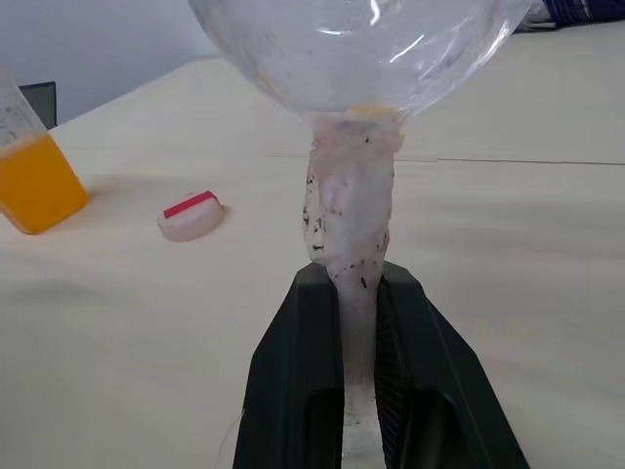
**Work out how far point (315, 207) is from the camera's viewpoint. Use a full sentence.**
Point (315, 207) appears at a camera distance of 82 mm.

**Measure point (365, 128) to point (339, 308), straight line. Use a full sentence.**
The Euclidean distance from point (365, 128) to point (339, 308) measures 35 mm.

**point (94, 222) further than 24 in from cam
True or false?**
false

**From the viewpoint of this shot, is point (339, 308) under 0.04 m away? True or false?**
false

